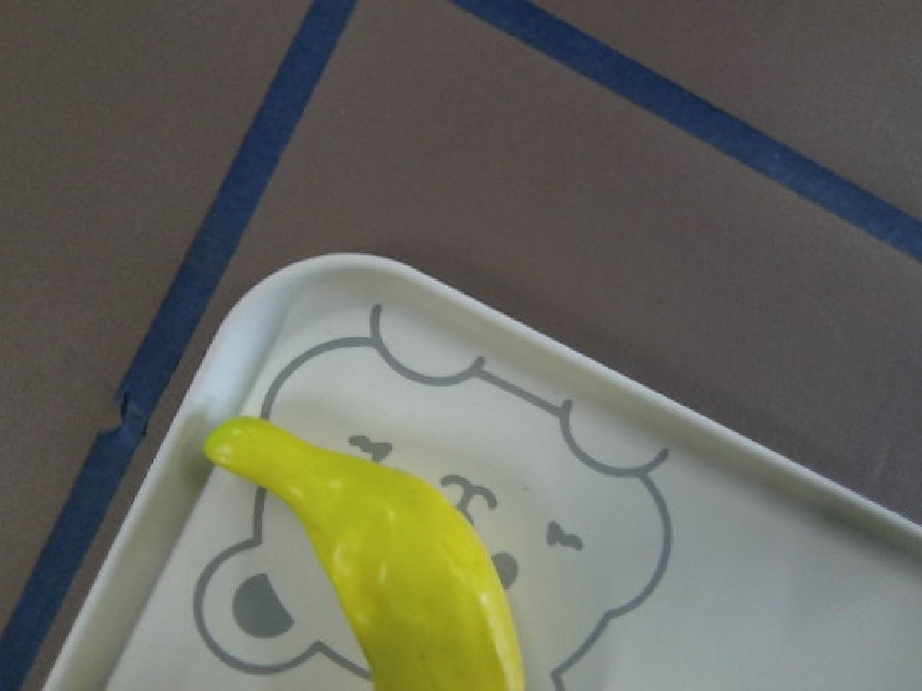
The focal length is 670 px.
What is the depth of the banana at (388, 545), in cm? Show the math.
Actual size ≈ 3.1 cm
Endpoints: (335, 584), (448, 502)
Apparent size = √((448 − 335)² + (584 − 502)²) = 140 px
Depth = focal length × actual size ÷ apparent size = 670 × 3.1 ÷ 140 = 14.8 cm
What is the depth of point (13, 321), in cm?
16.4
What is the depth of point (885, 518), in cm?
17.7
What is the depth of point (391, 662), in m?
0.144
